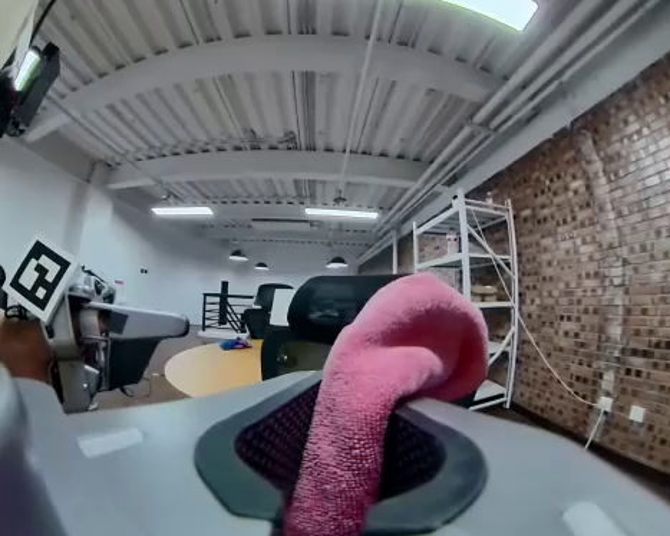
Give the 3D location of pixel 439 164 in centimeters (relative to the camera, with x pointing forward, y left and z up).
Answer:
(233.3, -126.8, 126.7)

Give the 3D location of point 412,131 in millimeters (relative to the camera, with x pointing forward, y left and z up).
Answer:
(2210, -896, 1606)

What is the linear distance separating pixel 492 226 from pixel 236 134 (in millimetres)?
3134

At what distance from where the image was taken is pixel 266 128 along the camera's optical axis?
225.5 cm

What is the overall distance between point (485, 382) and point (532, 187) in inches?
73.88

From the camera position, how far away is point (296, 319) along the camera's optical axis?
51.5cm

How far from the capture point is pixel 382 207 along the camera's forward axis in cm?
444.7

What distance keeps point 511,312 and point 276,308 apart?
195.4 centimetres

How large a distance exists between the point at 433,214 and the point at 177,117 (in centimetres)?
373.1

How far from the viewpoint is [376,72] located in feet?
4.042

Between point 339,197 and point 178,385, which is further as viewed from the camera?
point 339,197

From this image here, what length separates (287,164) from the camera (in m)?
2.622

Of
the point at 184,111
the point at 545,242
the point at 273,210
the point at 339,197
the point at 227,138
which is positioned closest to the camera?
the point at 545,242

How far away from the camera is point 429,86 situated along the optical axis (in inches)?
51.01

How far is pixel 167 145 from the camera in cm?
233.9

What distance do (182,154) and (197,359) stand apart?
119.65 inches

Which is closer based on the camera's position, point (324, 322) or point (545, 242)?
point (324, 322)

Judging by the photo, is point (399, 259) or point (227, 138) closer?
point (227, 138)

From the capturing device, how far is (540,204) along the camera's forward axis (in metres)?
1.340

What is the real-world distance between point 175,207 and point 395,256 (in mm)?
4372

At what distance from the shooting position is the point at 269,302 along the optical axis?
1.607m

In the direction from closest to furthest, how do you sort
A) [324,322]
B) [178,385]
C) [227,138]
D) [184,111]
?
1. [324,322]
2. [178,385]
3. [184,111]
4. [227,138]

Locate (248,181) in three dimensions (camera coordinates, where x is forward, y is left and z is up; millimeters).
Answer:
(3560, 1526, 1518)
